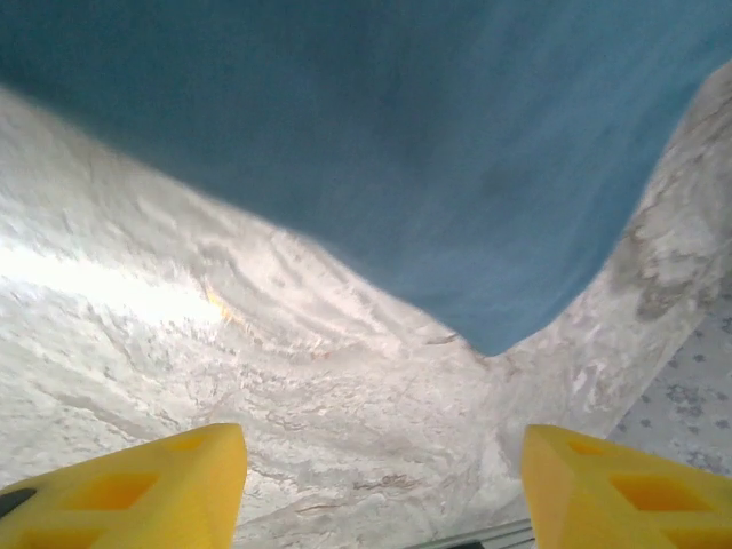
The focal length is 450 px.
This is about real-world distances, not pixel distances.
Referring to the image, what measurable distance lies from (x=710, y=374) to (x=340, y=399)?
57.1 cm

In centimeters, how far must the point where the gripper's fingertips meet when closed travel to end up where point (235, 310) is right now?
9.4

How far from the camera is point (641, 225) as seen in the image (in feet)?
1.07

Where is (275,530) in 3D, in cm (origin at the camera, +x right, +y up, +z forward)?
(-5.7, -15.0, 26.1)

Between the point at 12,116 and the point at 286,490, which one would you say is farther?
the point at 286,490

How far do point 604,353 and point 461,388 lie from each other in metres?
0.20

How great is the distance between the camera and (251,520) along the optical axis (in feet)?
0.80

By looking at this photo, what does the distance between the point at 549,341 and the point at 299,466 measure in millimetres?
207

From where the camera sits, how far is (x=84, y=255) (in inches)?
5.09

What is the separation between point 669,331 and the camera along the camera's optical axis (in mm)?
509

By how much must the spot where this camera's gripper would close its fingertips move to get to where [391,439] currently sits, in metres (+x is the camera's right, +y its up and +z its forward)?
(0.011, -0.069, 0.190)

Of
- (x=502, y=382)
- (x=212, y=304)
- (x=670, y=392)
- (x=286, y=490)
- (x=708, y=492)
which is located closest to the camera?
(x=708, y=492)

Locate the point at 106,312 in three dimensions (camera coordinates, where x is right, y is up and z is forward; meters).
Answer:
(-0.084, -0.012, 0.141)

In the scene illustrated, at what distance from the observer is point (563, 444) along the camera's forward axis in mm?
77

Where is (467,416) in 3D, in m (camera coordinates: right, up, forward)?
(0.070, -0.103, 0.326)

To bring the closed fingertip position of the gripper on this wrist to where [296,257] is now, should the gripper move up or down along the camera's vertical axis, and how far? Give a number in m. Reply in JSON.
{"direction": "up", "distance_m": 0.042}

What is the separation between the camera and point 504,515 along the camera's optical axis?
51.3 cm

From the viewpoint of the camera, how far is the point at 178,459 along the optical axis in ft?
0.24

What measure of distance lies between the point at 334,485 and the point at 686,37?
290mm

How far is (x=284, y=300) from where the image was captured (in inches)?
7.01

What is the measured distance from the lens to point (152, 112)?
0.11 m

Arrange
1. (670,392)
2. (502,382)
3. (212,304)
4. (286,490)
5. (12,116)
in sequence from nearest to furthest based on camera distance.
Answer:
(12,116)
(212,304)
(286,490)
(502,382)
(670,392)

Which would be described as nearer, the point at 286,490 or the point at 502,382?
the point at 286,490

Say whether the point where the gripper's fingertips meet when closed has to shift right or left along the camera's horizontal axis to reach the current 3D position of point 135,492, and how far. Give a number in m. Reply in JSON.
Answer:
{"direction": "left", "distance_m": 0.040}

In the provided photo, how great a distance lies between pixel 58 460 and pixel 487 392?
10.13 inches

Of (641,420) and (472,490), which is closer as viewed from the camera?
(472,490)

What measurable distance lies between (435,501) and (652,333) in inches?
11.64
